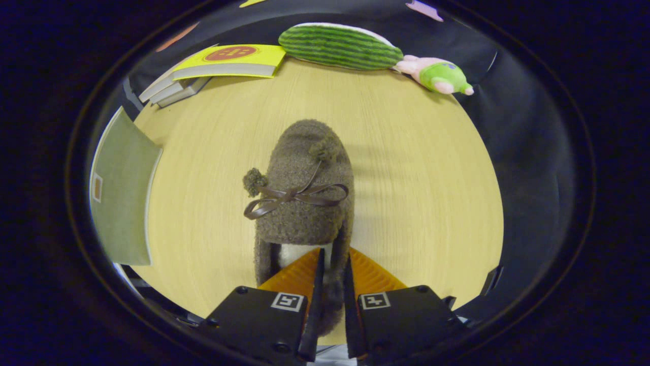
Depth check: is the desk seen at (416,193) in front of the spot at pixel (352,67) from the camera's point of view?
yes
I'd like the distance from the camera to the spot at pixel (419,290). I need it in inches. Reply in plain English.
From the look of it, the spot at pixel (419,290) is 2.5 inches from the camera.
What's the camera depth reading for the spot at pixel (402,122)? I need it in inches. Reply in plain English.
From the lens, the spot at pixel (402,122) is about 10.0 inches away.
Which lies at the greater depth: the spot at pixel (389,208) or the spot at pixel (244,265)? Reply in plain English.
Out of the spot at pixel (389,208) and the spot at pixel (244,265), the one further from the camera is the spot at pixel (389,208).
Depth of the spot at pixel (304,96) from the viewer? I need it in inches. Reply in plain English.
The spot at pixel (304,96) sits 9.8 inches from the camera.
